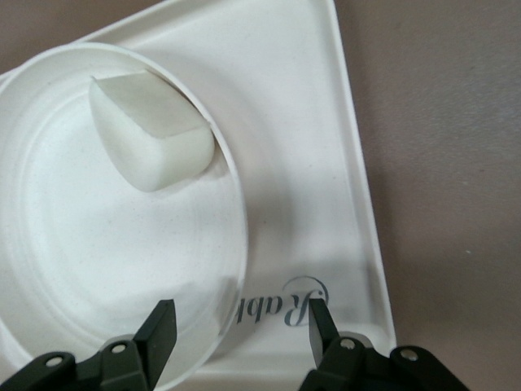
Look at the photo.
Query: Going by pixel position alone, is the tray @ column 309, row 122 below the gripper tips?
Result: No.
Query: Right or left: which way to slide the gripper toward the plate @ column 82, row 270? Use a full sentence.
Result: To reach the plate, the hand has to go left.
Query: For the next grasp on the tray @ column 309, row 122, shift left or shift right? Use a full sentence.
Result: To center on the tray, the arm must translate right.
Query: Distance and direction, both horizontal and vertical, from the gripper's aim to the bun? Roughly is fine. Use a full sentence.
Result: Depth aside, aligning with the bun needs a move of 4 centimeters left and 9 centimeters up.
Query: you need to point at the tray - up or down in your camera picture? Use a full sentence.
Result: To point right at the tray, the image-frame shift for the gripper is up.
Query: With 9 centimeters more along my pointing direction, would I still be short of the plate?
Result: no
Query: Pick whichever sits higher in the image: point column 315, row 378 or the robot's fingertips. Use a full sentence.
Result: The robot's fingertips are higher in the image.
